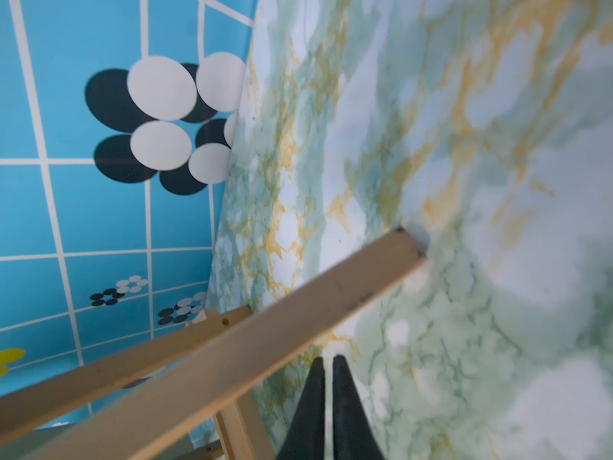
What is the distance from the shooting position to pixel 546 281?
0.086 metres

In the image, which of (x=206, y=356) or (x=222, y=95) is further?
(x=222, y=95)

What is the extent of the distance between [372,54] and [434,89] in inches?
1.62

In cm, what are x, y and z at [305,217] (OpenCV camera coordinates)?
(0.1, -0.9, 19.1)

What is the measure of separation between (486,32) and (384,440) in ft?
0.419

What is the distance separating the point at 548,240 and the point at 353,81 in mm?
114

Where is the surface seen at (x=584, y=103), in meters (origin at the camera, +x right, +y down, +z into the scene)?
(0.085, -0.036, 0.073)

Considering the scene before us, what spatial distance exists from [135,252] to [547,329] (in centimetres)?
40.9

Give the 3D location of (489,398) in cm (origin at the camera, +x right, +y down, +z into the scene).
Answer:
(7.8, 6.7, 10.6)

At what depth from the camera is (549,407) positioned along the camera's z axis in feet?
0.295

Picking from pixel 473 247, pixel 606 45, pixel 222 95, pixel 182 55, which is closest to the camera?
pixel 606 45

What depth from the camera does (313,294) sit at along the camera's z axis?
0.105 m

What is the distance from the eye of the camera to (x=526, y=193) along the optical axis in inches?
3.41

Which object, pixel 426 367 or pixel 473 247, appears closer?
pixel 473 247

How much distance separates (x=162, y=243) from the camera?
0.364 metres

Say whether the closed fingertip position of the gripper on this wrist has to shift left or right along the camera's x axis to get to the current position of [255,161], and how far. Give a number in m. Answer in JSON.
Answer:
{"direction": "left", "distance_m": 0.052}

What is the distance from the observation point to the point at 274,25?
19.2 cm

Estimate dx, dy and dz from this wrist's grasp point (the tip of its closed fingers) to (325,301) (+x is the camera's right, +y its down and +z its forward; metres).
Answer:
(0.002, -0.022, 0.008)

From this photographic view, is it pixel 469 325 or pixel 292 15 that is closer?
pixel 469 325

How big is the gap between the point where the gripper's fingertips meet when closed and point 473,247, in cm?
7.6

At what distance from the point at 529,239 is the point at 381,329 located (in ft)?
0.279

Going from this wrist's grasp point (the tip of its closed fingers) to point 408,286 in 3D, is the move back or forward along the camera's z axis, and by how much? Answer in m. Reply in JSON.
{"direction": "forward", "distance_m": 0.033}

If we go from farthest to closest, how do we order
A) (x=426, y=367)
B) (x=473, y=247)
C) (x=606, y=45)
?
(x=426, y=367) → (x=473, y=247) → (x=606, y=45)

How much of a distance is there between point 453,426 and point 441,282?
0.066 m

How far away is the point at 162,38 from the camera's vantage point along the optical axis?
21.6 centimetres

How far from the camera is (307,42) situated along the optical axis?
0.545 feet

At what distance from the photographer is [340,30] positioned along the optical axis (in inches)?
5.64
